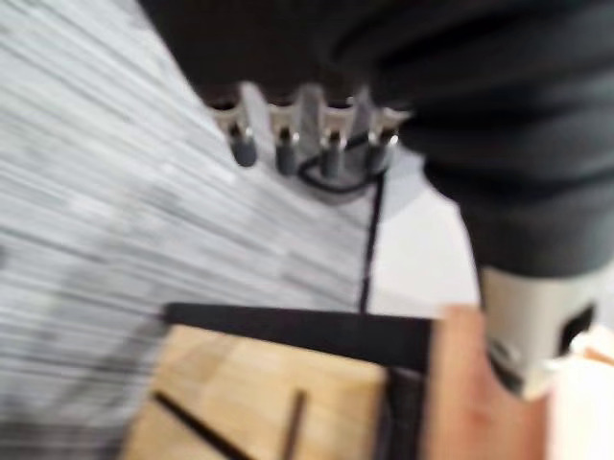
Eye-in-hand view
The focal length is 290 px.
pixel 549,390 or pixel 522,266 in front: pixel 522,266
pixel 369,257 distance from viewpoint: 102.0 cm
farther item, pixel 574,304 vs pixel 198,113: pixel 198,113
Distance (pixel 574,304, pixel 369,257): 96.7 cm
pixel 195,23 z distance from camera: 6.5 cm
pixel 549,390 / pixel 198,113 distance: 77.9 cm
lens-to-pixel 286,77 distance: 7.5 cm
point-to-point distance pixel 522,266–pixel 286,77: 7.3 cm
